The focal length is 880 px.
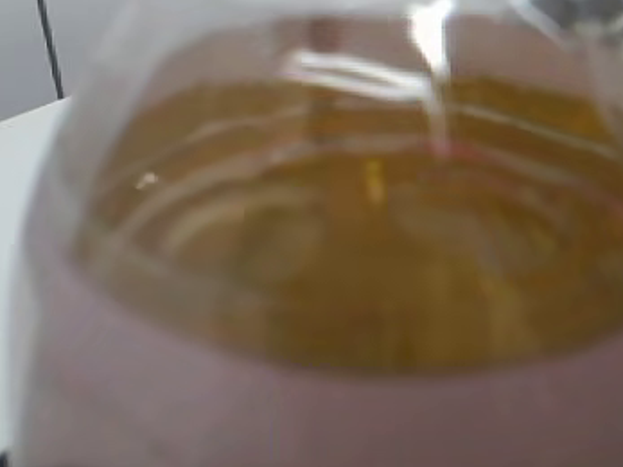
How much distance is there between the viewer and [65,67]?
529mm

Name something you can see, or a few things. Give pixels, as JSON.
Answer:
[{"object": "bottle", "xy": [397, 266]}]

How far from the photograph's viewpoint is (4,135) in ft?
1.406

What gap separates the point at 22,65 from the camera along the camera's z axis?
1.690 feet

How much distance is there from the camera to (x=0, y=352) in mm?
299
